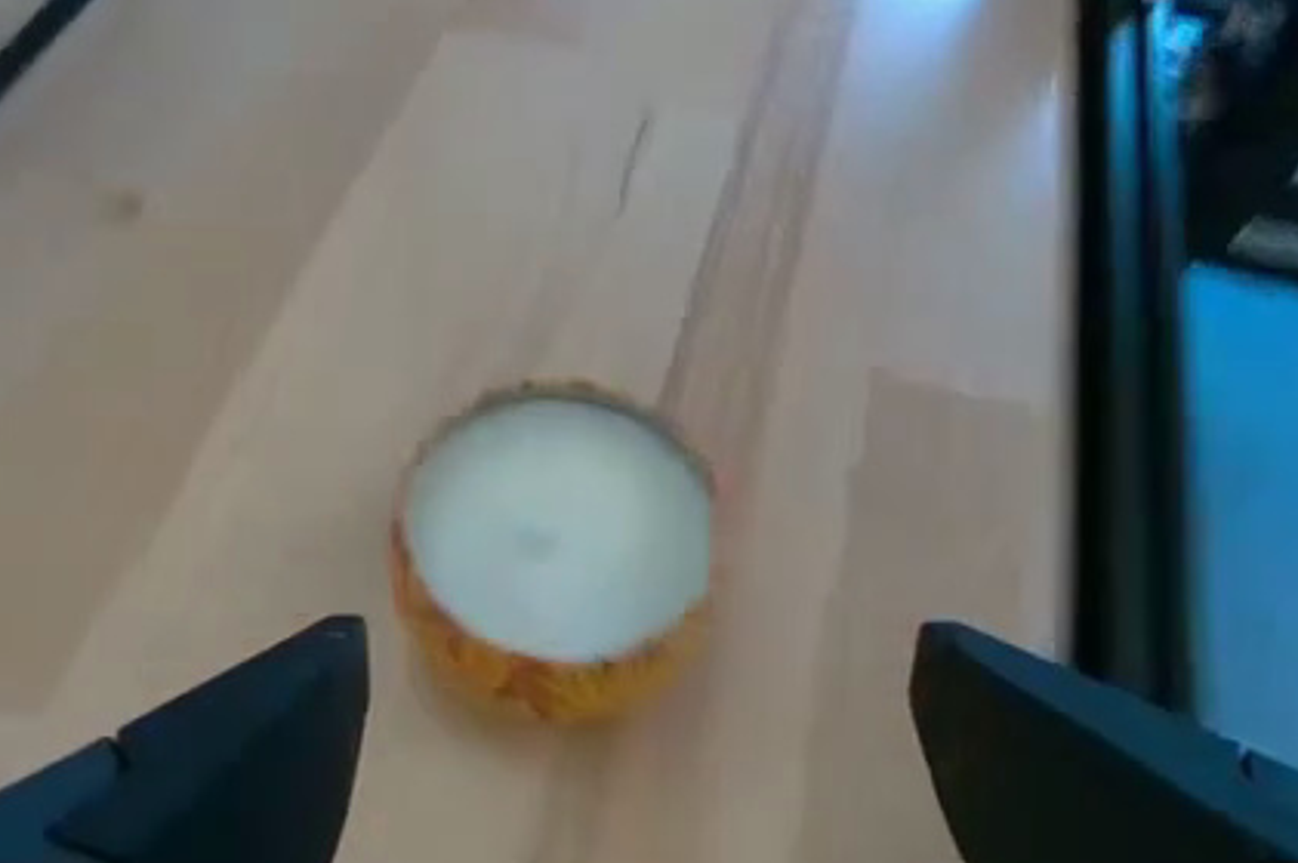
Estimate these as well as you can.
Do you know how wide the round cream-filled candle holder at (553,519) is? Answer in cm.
5.8
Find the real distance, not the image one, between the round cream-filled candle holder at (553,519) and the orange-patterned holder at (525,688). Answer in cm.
3.1
